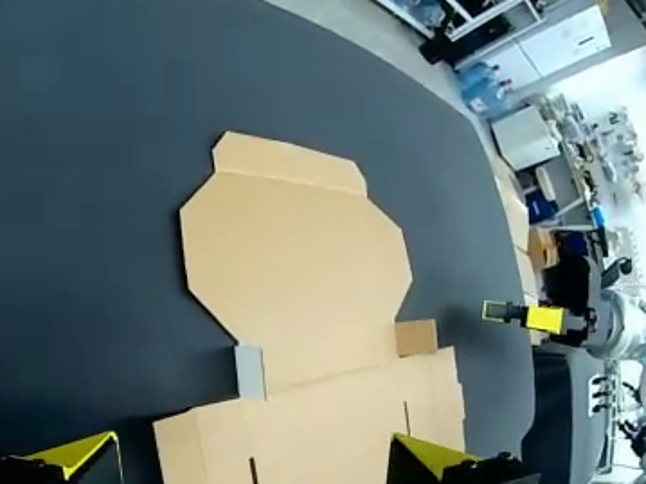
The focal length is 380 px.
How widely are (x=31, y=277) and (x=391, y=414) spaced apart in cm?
33.6

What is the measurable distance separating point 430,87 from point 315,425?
314.7 cm

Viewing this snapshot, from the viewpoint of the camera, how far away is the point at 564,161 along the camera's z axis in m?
3.68

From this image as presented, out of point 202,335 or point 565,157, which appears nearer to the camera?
point 202,335

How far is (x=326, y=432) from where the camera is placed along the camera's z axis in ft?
0.95

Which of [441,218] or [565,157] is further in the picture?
[565,157]

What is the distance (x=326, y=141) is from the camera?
0.41 m

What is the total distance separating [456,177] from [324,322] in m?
0.42

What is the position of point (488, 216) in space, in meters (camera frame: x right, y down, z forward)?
(0.319, -0.058, 0.685)

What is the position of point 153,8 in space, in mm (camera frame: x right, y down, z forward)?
(-157, -253, 313)

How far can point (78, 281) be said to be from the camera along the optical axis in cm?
20.0

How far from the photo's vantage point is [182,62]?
12.31 inches

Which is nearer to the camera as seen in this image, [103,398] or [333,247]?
[103,398]

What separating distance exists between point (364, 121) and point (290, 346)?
1.024 feet

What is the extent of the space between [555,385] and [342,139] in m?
1.11

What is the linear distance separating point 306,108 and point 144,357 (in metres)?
0.31

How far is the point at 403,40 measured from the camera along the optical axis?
2.97 meters

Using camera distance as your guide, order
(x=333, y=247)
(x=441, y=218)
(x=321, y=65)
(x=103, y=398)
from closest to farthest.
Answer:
(x=103, y=398) < (x=333, y=247) < (x=321, y=65) < (x=441, y=218)

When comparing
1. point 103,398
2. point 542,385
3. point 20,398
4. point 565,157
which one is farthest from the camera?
point 565,157

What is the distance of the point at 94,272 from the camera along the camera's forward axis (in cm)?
20.9

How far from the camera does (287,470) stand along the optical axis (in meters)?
0.25

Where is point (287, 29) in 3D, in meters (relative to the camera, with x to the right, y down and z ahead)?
(-0.034, -0.281, 0.444)

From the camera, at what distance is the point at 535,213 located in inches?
141.76
